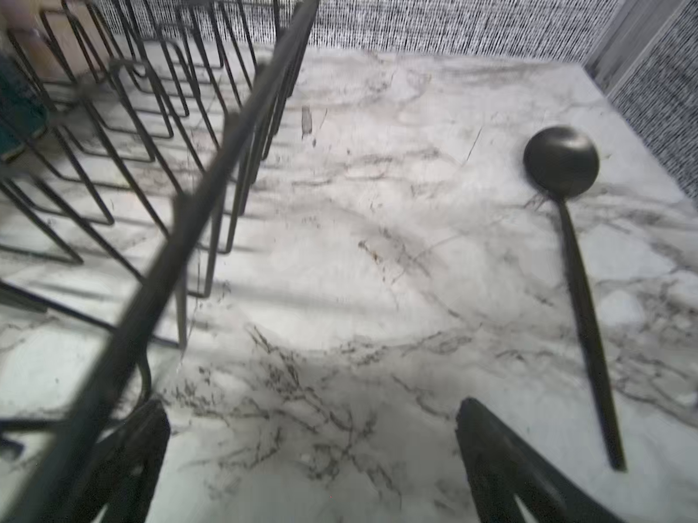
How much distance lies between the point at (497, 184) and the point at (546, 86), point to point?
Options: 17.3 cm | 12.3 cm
17.3 cm
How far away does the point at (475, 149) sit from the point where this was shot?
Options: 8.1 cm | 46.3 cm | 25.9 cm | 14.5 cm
25.9 cm
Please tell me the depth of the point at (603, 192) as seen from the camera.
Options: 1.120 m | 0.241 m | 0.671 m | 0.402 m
0.241 m
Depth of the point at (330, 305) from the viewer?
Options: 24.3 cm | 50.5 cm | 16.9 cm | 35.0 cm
16.9 cm
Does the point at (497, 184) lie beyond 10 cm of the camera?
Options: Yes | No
Yes
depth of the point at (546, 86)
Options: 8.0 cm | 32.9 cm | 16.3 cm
32.9 cm
